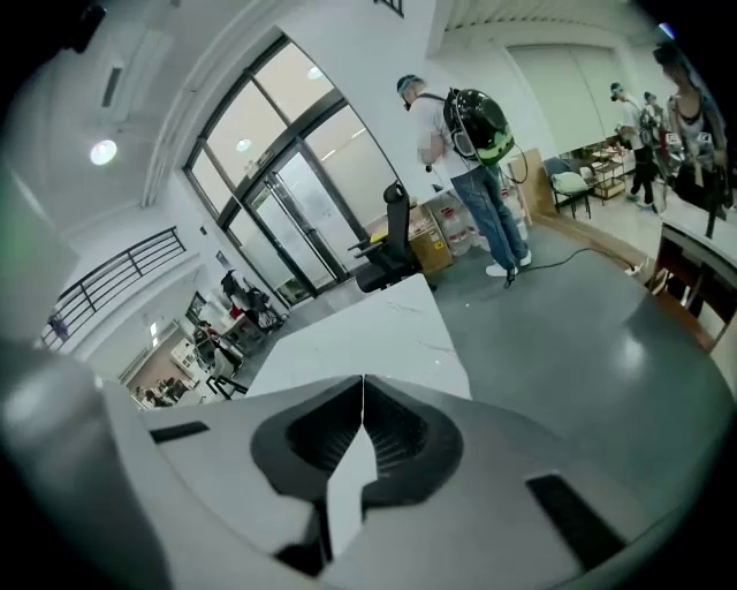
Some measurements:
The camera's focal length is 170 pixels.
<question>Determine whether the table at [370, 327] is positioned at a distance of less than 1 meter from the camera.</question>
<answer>yes</answer>
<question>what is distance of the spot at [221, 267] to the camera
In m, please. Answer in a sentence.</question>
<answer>The spot at [221, 267] appears at a camera distance of 3.255 meters.</answer>
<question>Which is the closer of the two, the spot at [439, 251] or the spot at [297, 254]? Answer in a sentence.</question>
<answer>Comparing how far the spot at [439, 251] and the spot at [297, 254] are from the camera, the nearer is the spot at [439, 251].</answer>
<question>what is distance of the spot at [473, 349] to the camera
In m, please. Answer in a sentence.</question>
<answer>The spot at [473, 349] lies at roughly 0.995 meters from the camera.</answer>
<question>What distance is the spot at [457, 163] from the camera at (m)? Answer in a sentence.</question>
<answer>From the lens, the spot at [457, 163] is about 0.918 meters away.</answer>
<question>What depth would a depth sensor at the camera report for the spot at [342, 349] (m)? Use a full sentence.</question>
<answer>The camera's distance to the spot at [342, 349] comes out to 0.441 meters.</answer>
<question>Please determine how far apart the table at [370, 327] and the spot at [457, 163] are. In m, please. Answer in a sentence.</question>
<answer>A string stretched from the table at [370, 327] to the spot at [457, 163] would measure 1.210 meters.</answer>
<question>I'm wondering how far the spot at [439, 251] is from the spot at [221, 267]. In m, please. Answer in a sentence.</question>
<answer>The real-world distance between the spot at [221, 267] and the spot at [439, 251] is approximately 4.314 meters.</answer>
